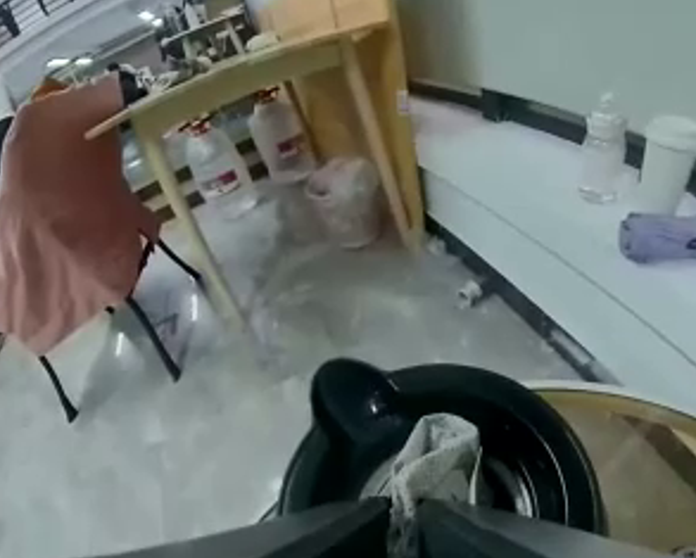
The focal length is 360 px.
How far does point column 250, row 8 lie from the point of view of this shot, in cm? 247.3
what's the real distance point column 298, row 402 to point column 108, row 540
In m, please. 0.666
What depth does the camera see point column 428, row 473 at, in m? 0.101
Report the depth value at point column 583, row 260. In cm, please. 57.8
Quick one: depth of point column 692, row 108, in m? 0.421
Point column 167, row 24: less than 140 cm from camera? No
